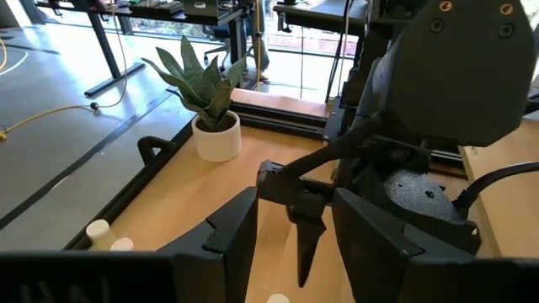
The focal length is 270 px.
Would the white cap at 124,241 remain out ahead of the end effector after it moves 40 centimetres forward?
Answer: no
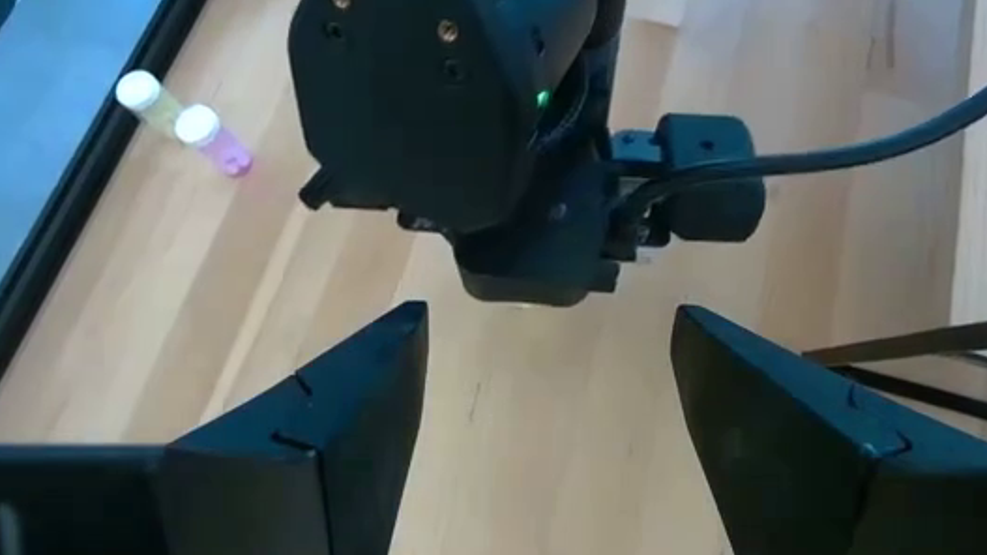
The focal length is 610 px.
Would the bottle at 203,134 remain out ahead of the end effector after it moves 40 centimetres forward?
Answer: no
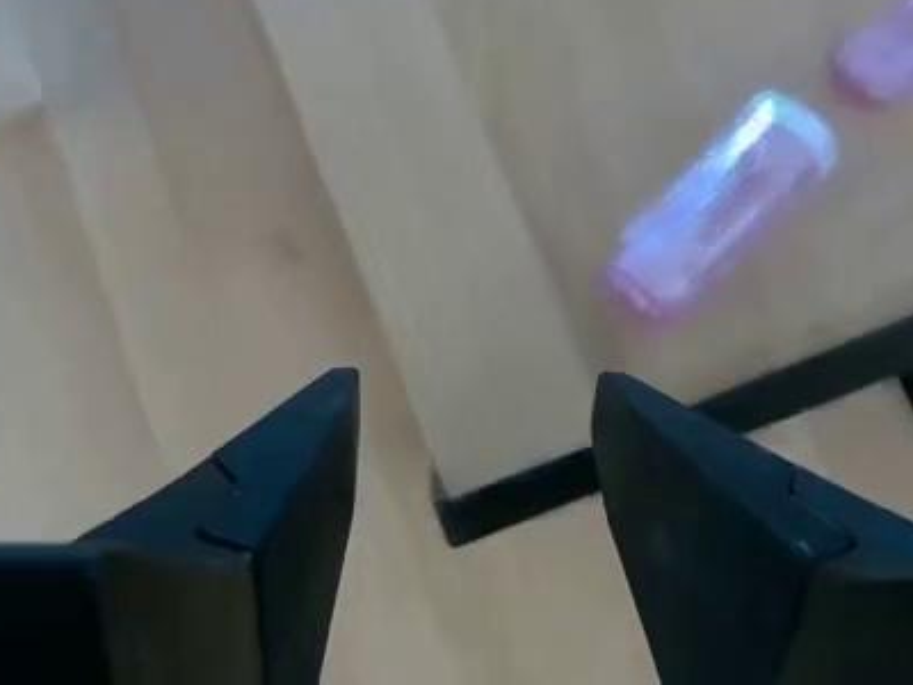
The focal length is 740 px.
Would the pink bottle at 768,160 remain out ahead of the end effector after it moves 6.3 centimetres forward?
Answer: yes
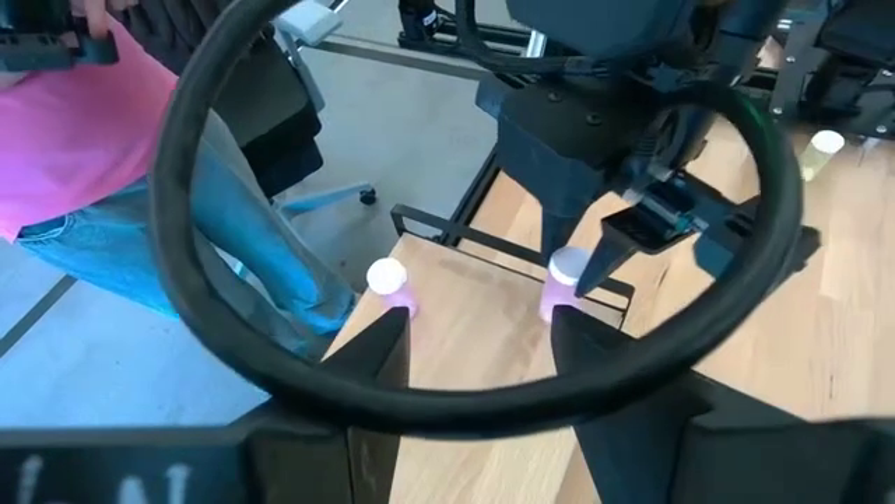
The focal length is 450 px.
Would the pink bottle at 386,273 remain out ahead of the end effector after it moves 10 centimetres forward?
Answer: yes
